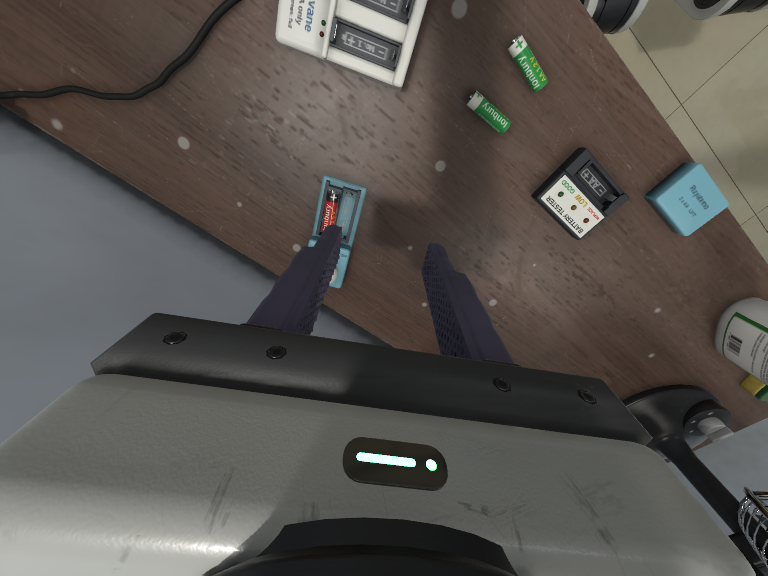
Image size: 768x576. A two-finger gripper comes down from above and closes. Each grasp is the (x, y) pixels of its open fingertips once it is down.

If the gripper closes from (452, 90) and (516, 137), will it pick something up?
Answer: Yes

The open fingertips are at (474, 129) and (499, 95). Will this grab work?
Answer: Yes

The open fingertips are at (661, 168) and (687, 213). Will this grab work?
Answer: No

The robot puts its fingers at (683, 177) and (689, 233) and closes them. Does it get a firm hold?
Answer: No

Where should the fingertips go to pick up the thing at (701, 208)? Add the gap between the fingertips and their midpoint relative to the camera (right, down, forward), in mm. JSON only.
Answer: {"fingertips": [[651, 223], [713, 173]], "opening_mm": 72, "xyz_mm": [348, -104, 337]}

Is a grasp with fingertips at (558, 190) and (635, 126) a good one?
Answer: No

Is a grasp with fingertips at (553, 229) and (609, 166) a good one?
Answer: Yes

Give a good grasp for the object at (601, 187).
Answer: [[539, 220], [613, 166]]

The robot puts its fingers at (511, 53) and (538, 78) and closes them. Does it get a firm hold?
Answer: No

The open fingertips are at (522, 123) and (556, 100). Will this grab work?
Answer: No

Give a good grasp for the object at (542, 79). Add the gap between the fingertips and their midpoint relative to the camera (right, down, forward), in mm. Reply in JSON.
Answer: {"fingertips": [[509, 81], [541, 49]], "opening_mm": 36, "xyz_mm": [137, -216, 280]}

